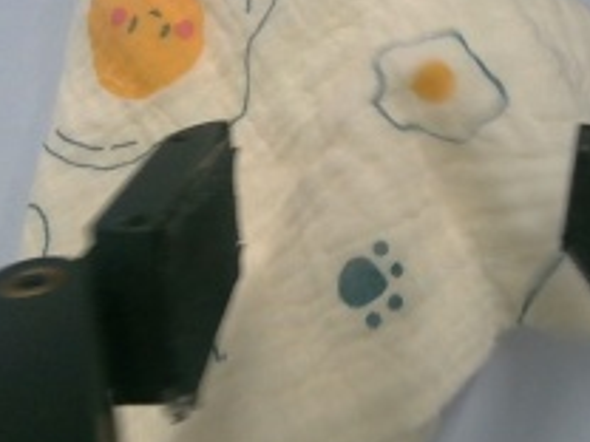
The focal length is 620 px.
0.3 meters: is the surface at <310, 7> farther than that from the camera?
No

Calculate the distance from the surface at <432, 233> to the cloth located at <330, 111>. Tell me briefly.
Close to 0.043 meters.

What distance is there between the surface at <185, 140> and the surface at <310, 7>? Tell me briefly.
I'd say 0.088 meters.

